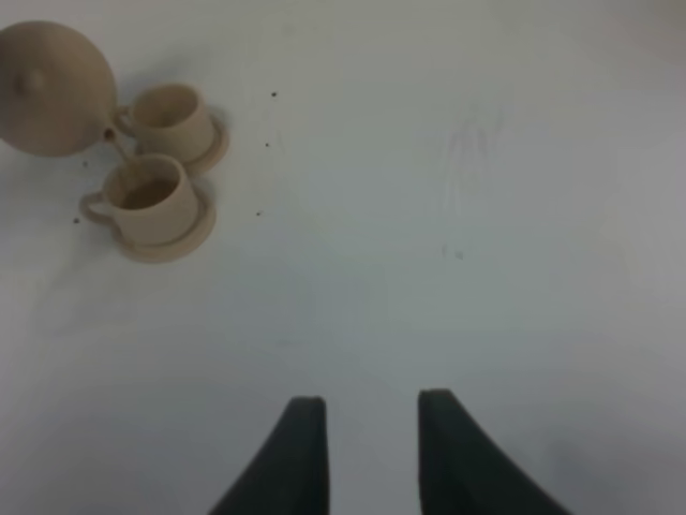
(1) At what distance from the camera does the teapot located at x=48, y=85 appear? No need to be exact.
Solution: 15in.
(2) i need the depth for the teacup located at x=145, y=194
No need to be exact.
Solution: 18in.
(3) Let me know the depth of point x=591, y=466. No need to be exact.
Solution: 4in.
